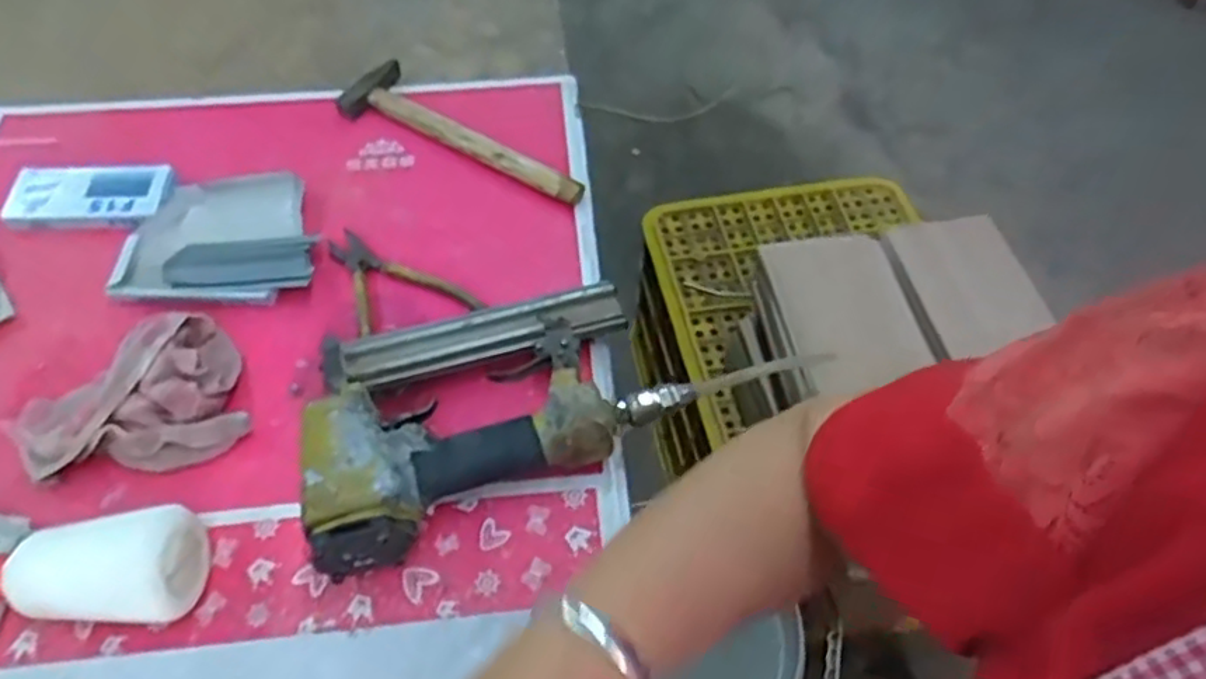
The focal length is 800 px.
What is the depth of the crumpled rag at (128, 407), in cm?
54.5
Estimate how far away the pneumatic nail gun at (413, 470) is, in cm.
52.9
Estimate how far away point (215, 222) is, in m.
0.623
